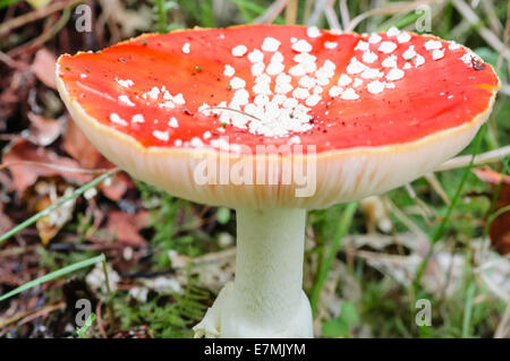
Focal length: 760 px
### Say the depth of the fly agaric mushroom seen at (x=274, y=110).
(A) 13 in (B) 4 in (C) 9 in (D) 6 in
C

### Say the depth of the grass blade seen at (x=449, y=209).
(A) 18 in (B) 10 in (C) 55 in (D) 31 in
B

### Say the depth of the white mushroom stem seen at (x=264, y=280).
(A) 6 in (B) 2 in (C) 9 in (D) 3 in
C

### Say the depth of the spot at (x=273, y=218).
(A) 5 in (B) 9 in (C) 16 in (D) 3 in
B

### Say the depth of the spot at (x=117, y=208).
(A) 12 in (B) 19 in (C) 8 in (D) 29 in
A

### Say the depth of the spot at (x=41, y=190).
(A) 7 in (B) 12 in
B

